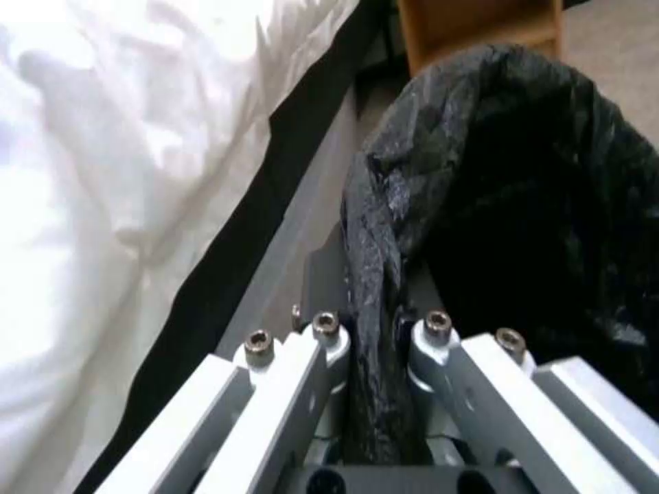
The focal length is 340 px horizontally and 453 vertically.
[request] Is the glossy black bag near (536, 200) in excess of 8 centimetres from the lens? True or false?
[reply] True.
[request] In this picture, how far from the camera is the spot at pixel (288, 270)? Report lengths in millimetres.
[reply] About 493 millimetres.
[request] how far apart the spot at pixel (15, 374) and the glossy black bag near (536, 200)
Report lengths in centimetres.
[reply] About 29.4 centimetres.
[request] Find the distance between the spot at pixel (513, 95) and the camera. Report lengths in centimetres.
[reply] About 13.7 centimetres.
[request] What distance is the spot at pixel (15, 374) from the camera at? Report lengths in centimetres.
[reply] About 19.3 centimetres.
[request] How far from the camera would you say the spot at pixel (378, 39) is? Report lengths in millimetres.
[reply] About 1332 millimetres.
